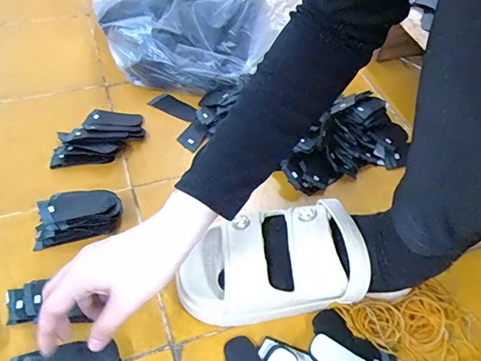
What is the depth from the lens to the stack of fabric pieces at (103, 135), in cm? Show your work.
Opposite edges: (59, 140), (145, 131)
Physical span across the line of sight ≈ 11.5 cm
Span in pixels = √((145 - 59)² + (140 - 131)²) = 86 px
Focal length ≈ 420 px
Depth = focal length × physical span / span in pixels = 420 × 11.5 / 86 = 56.2 cm
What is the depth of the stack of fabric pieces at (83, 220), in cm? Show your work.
Opposite edges: (35, 228), (122, 206)
Physical span across the line of sight ≈ 10.2 cm
Span in pixels = √((122 - 35)² + (228 - 206)²) = 90 px
Depth = focal length × physical span / span in pixels = 420 × 10.2 / 90 = 47.6 cm
